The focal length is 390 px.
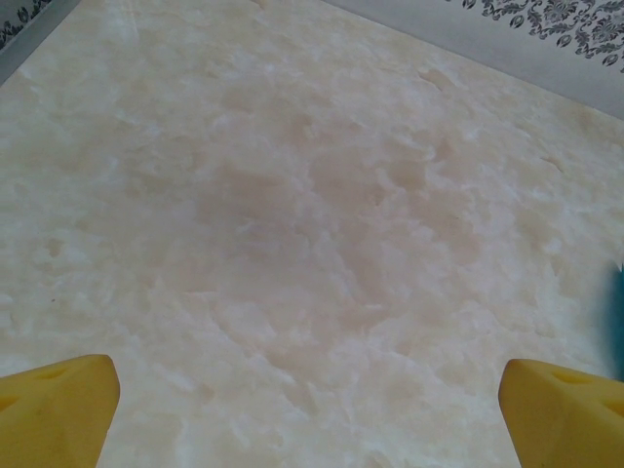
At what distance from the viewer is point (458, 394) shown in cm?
28.4

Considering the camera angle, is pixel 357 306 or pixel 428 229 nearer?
pixel 357 306

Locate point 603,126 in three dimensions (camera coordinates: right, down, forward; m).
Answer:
(0.357, -0.133, 0.455)

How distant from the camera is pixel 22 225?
270mm

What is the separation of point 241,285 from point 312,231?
0.241ft

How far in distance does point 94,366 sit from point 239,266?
0.20m

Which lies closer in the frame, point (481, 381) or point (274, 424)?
point (274, 424)

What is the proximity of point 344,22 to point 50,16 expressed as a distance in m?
0.30

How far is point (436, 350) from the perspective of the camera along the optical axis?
0.29 meters

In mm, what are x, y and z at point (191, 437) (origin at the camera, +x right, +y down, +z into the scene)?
(-71, 125, 237)

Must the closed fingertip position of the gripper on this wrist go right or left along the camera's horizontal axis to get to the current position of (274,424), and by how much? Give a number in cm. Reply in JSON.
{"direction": "left", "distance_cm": 2.1}

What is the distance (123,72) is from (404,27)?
1.065 feet

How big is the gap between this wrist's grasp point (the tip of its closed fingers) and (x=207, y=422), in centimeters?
18.2

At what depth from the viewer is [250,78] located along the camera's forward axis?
0.37m

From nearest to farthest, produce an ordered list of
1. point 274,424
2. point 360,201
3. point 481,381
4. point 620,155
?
point 274,424 < point 481,381 < point 360,201 < point 620,155

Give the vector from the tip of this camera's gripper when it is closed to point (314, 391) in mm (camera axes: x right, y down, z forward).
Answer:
(5, 72, 170)

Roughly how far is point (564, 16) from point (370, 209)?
322 millimetres

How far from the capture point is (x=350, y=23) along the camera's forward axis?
1.434 feet

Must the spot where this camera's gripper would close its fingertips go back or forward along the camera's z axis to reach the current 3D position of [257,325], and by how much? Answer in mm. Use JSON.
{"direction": "forward", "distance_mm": 181}

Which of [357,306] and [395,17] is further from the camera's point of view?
[395,17]

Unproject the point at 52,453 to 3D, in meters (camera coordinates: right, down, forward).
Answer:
(-0.048, 0.041, 0.072)

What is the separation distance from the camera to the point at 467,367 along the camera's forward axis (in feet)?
0.96

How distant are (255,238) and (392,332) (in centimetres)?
12.8

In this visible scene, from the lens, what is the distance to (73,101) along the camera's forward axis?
320 millimetres

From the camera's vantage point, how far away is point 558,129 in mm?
435

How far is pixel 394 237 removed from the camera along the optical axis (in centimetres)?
32.9

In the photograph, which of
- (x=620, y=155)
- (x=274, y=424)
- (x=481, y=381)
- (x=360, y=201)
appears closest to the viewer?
(x=274, y=424)
